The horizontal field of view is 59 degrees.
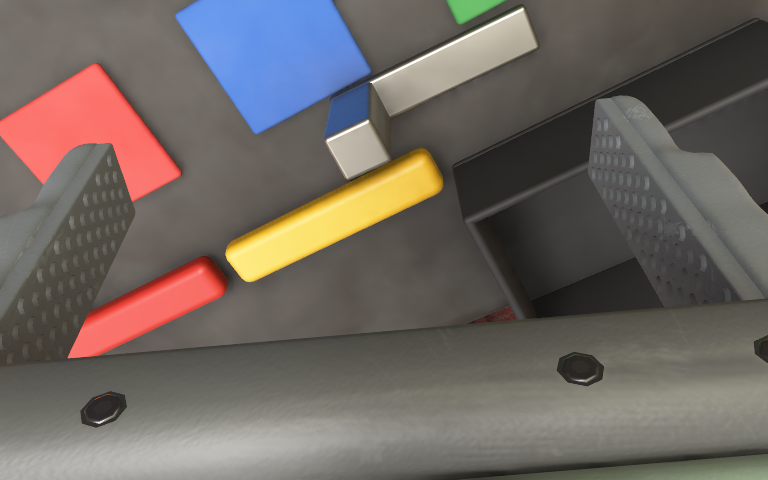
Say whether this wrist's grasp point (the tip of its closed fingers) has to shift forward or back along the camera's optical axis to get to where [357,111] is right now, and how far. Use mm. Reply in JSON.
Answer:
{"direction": "forward", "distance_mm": 99}

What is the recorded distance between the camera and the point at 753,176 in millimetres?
314

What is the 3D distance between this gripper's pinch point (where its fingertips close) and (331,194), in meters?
0.152

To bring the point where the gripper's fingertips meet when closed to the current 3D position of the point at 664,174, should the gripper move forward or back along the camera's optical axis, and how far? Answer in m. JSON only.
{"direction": "back", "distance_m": 0.036}

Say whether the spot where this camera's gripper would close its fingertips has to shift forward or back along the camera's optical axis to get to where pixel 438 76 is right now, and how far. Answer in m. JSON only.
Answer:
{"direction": "forward", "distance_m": 0.125}

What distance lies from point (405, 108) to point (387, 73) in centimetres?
1.7

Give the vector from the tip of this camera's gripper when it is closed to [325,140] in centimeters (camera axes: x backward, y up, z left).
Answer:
(-9.2, 1.8, 1.5)

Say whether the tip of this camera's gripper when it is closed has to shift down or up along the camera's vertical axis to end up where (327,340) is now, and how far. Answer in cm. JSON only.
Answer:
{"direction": "down", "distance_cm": 3.1}

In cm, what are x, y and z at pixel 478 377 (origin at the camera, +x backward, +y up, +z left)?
(-7.2, -1.4, -1.0)

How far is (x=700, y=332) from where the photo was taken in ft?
0.245

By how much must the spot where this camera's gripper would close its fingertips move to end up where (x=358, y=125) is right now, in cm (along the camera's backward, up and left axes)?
(-8.9, 2.3, 0.3)

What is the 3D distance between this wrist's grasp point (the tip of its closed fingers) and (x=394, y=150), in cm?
15.1

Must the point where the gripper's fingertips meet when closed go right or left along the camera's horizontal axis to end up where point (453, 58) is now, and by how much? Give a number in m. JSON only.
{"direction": "right", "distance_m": 0.035}

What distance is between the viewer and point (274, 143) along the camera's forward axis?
31.0 cm

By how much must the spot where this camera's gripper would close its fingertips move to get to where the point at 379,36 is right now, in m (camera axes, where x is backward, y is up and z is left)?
(-0.123, 0.065, -0.005)

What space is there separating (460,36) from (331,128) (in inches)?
2.71

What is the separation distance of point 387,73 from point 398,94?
0.010 meters

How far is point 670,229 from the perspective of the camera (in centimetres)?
11.9

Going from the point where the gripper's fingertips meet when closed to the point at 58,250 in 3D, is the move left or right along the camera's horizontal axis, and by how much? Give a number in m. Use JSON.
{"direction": "left", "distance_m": 0.054}

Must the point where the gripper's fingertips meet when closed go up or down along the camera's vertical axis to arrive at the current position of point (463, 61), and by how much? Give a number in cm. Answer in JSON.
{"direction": "up", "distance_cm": 5.5}
